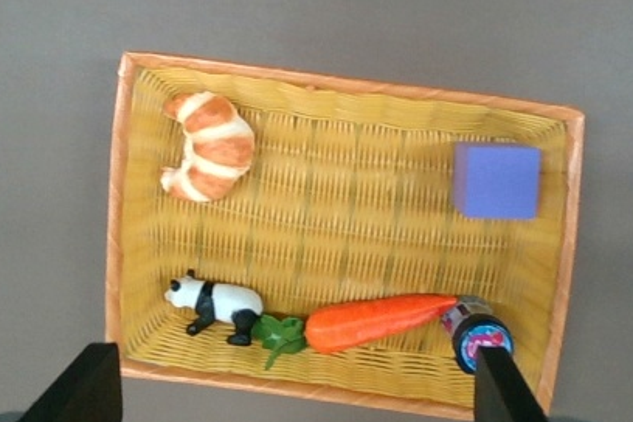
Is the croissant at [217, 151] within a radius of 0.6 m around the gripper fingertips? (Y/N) Y.
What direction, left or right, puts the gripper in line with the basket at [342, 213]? Right.
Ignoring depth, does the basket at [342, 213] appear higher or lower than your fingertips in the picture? Higher.
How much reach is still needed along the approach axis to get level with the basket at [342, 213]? Approximately 40.7 cm.
